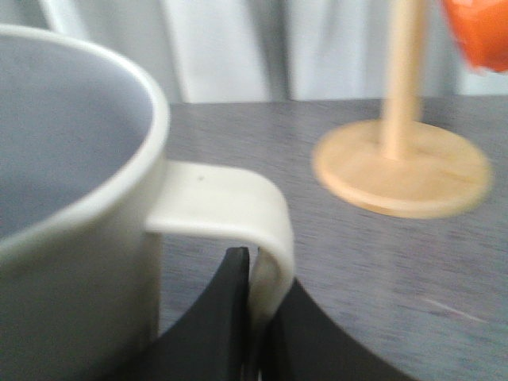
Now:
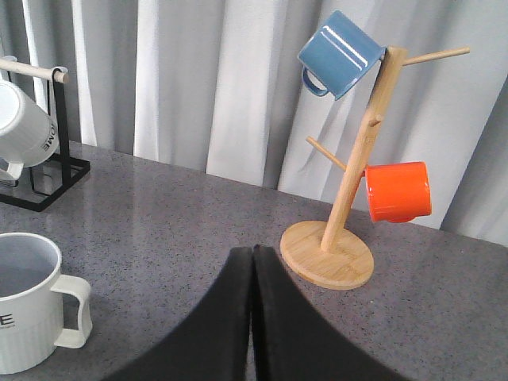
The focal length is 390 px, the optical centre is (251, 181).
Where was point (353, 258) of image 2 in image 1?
[448, 159]
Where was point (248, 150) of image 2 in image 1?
[234, 48]
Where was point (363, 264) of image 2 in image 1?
[468, 165]
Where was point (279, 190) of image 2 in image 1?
[295, 98]
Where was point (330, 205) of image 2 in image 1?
[376, 99]
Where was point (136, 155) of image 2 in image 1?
hidden
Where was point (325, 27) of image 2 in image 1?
out of view
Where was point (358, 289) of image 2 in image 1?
[477, 207]
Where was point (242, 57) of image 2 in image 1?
out of view
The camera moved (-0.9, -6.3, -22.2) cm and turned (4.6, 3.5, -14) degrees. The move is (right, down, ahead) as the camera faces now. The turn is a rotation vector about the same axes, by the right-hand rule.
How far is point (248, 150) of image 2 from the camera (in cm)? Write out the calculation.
Match in image 1: (234, 48)
Lens distortion: small
Without the rotation = (234, 48) rotated by (-4.6, -3.5, 14) degrees = (239, 79)
Disparity in y = 79 − 150 = -71 px
Pixels from centre = 79 − 181 = -102 px
Depth = (focal length × move down − pixels from centre × move ahead) ÷ disparity = (390 × (-6.3) − (-102) × (-22.2)) ÷ (-71) = (-2457 − 2264.4) ÷ (-71) = -4721.4 ÷ (-71) = 66.5 cm
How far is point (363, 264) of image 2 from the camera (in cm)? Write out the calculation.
Match in image 1: (468, 165)
Lens distortion: small
Without the rotation = (468, 165) rotated by (-4.6, -3.5, 14) degrees = (433, 245)
Disparity in x = 433 − 363 = 70 px
Pixels from centre = 433 − 251 = 182 px
Depth = (focal length × move right − pixels from centre × move ahead) ÷ disparity = (390 × (-0.9) − 182 × (-22.2)) ÷ 70 = (-351 − (-4040.4)) ÷ 70 = 3689.4 ÷ 70 = 52.7 cm
